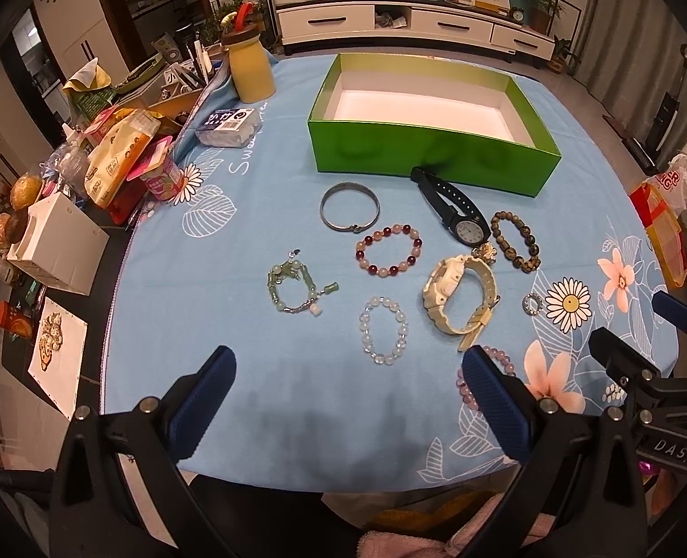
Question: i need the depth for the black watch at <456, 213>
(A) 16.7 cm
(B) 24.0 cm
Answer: B

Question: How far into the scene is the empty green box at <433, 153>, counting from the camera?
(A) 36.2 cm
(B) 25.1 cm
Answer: B

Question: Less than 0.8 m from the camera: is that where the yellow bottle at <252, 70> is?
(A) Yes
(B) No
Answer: A

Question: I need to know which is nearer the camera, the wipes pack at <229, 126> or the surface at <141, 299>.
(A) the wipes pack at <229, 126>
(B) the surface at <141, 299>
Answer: B

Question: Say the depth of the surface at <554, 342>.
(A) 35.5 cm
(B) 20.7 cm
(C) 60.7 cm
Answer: B

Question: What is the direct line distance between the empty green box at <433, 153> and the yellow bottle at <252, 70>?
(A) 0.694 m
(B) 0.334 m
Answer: B

